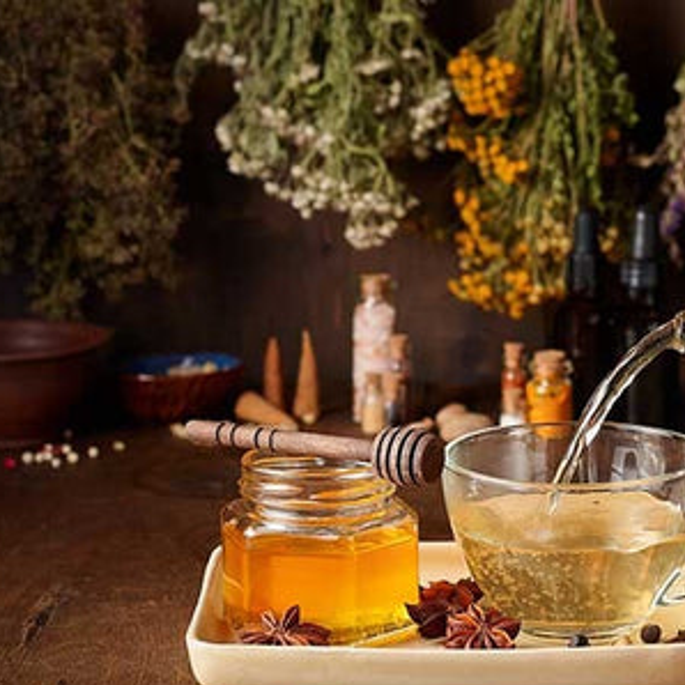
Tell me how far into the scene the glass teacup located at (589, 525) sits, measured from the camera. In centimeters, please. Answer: 101.8 centimeters
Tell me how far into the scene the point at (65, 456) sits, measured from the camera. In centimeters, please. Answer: 140.3 centimeters
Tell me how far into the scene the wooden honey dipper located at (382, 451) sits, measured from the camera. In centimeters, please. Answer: 103.5 centimeters
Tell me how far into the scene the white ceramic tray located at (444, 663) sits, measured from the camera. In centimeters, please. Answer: 98.6 centimeters
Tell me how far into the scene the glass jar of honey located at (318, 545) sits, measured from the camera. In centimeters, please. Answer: 104.2 centimeters
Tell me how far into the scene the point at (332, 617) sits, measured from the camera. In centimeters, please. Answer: 104.0 centimeters
